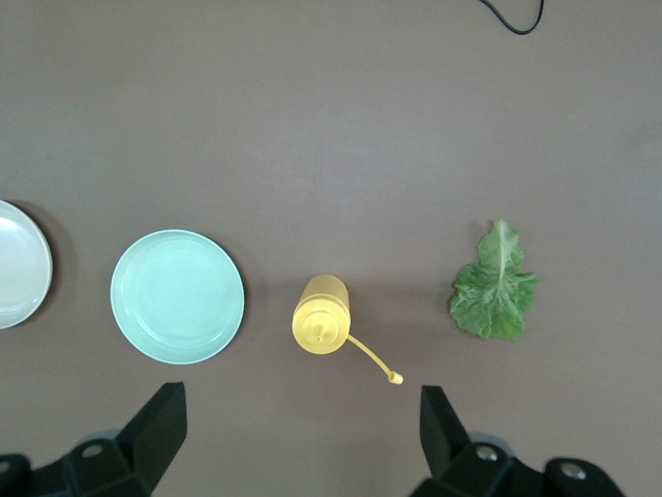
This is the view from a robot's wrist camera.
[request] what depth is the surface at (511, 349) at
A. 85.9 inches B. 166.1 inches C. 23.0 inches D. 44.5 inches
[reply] C.
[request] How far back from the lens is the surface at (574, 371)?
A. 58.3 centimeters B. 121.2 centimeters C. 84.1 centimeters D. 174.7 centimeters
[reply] A.
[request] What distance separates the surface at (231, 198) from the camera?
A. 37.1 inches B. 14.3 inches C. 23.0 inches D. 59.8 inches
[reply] C.
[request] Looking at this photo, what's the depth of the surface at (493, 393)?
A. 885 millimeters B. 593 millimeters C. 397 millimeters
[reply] B.
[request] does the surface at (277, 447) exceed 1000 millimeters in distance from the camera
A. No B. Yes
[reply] A.
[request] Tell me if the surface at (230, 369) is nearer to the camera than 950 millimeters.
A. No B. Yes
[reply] B.
